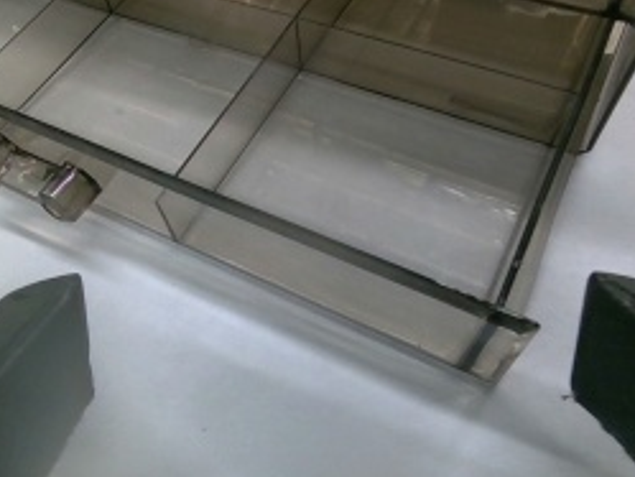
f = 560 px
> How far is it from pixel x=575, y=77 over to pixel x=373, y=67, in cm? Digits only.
5.1
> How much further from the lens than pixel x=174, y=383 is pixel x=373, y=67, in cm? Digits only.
3.9
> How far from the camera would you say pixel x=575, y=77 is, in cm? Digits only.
13.2
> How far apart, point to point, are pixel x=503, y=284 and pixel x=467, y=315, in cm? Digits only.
3.9
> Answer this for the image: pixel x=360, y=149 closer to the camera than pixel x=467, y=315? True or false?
false
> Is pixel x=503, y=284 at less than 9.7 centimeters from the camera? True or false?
false
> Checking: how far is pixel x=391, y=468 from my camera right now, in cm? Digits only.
10.7
